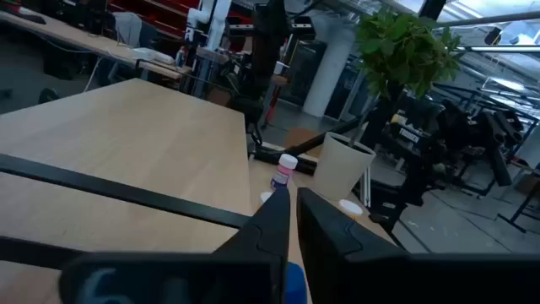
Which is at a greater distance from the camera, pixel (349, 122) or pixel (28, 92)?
pixel (28, 92)
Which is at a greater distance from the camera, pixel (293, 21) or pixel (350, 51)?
pixel (350, 51)
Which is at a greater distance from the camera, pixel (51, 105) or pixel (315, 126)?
pixel (315, 126)
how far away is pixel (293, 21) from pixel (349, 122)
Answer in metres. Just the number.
0.32
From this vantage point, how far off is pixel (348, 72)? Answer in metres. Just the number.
4.70
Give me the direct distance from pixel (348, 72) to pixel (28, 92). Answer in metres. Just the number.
4.30
